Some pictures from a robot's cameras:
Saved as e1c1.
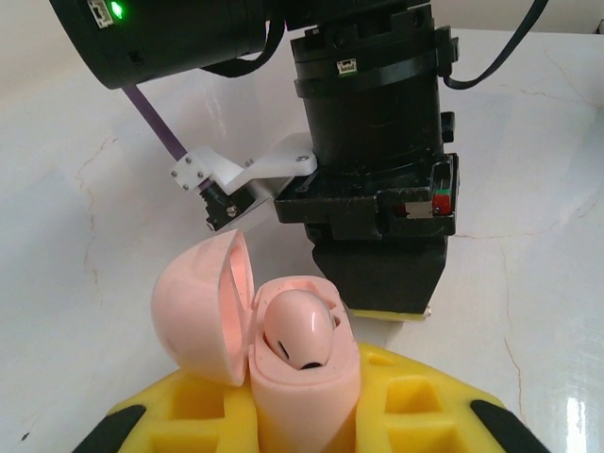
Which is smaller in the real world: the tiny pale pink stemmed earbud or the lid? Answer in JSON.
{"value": "tiny pale pink stemmed earbud"}
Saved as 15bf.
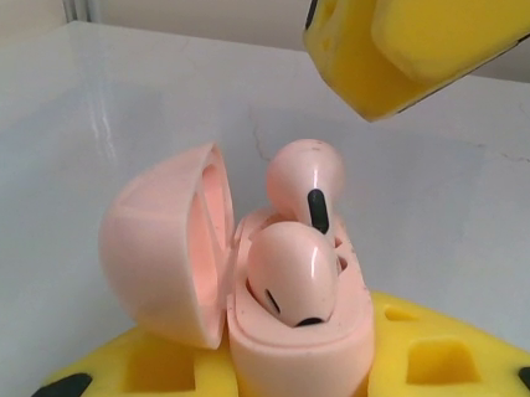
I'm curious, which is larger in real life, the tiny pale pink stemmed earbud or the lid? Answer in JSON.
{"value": "lid"}
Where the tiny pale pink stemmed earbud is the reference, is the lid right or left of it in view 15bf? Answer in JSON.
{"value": "left"}
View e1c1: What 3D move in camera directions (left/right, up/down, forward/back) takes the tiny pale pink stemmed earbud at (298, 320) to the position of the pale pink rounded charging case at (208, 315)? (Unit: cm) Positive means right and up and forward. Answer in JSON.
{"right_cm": -1.5, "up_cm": 0.2, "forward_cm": -0.5}
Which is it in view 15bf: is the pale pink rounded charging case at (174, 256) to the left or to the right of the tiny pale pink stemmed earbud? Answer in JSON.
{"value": "left"}
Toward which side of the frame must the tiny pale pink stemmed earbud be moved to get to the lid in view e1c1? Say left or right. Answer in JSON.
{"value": "left"}
